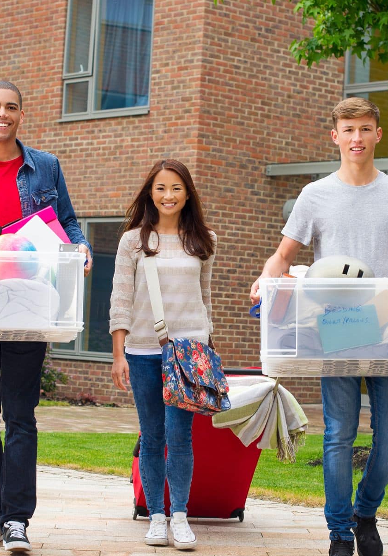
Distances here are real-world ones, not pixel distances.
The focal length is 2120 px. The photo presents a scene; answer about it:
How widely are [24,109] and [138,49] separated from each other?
3.00m

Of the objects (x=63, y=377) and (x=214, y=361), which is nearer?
(x=214, y=361)

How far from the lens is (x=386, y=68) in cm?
2890

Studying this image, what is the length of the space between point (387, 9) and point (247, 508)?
503cm

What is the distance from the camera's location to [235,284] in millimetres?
27197

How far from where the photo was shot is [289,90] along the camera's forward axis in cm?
2840

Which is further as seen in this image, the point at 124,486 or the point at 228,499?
the point at 124,486

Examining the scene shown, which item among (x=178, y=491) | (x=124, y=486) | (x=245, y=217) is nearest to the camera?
(x=178, y=491)

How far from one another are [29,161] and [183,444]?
1577mm

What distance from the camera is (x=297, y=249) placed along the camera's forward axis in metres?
9.60

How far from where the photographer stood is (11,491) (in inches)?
380

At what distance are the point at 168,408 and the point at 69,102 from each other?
781 inches

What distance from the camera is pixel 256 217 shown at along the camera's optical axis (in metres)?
27.8

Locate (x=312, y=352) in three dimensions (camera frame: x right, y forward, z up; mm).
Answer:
(468, 8436, -296)

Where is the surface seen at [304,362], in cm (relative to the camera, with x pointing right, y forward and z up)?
(44, 850, -34)

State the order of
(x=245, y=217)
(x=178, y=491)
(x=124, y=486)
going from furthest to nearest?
(x=245, y=217) → (x=124, y=486) → (x=178, y=491)

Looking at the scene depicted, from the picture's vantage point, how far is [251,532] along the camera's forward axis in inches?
442

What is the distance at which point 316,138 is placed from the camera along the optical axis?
95.4 feet

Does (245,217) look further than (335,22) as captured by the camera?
Yes

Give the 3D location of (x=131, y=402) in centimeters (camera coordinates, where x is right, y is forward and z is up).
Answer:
(-81, 2774, -163)

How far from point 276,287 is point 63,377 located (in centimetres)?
2013

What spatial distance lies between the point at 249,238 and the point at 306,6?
429 inches

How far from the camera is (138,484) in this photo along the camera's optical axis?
37.3 feet
